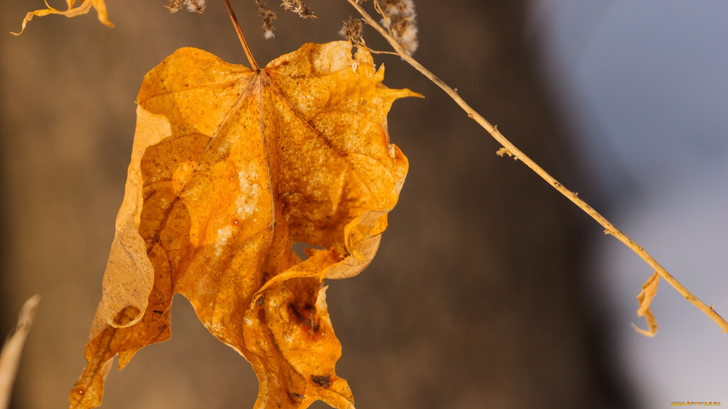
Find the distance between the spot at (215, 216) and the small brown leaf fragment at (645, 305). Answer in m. That's roughly 0.115 m.
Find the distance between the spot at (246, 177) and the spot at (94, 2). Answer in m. That's roughly 0.053 m.
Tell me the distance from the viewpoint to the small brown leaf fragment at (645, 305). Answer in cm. Approximately 12.0 cm.
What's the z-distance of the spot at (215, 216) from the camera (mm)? 123 mm.
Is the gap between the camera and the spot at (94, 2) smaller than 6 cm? No
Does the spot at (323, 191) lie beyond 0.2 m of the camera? No
